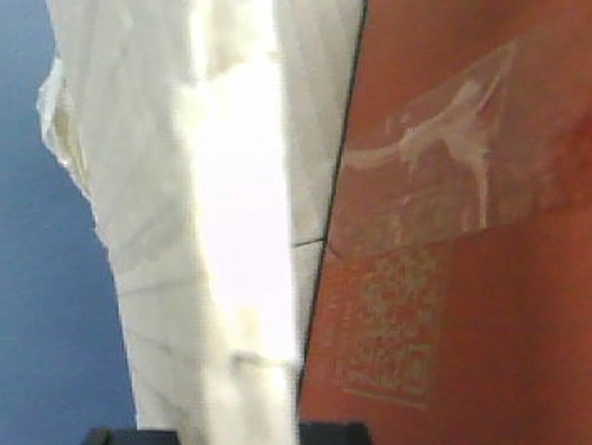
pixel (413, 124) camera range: 22.2 cm
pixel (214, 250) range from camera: 7.8 cm
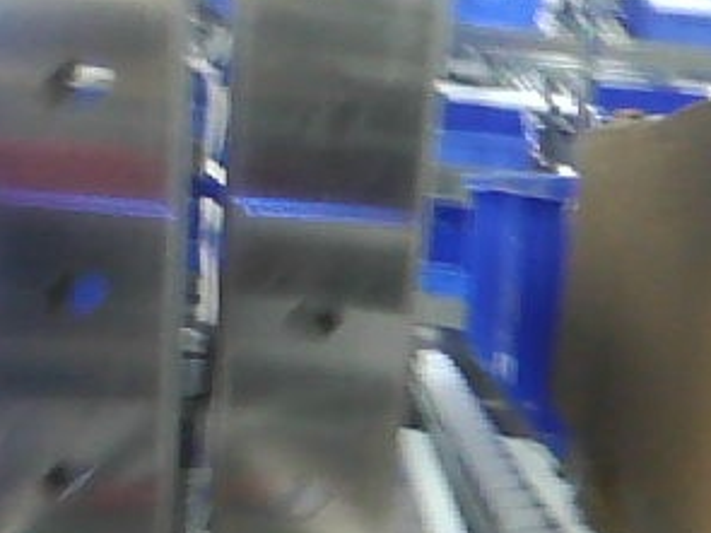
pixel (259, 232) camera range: 27.8 cm
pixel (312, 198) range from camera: 27.6 cm
